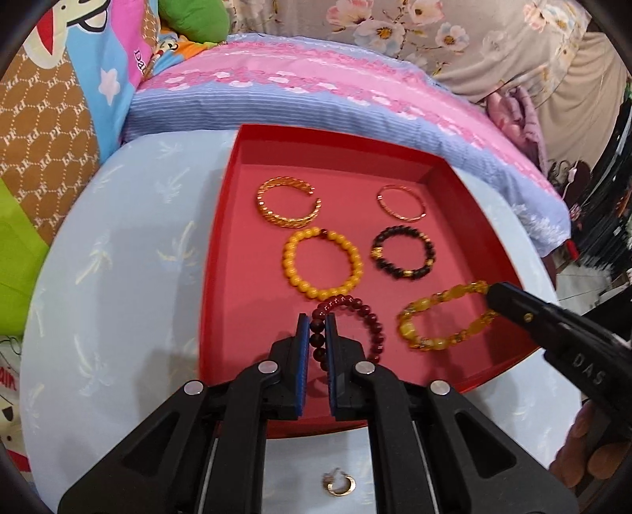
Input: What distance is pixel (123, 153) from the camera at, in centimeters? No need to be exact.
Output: 22 cm
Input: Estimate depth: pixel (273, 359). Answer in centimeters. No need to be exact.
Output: 9 cm
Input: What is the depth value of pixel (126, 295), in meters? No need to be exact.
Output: 0.14 m
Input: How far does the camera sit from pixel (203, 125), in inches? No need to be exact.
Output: 12 in
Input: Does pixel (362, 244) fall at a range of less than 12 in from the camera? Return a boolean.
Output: true
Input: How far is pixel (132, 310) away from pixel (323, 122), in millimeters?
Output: 341 mm
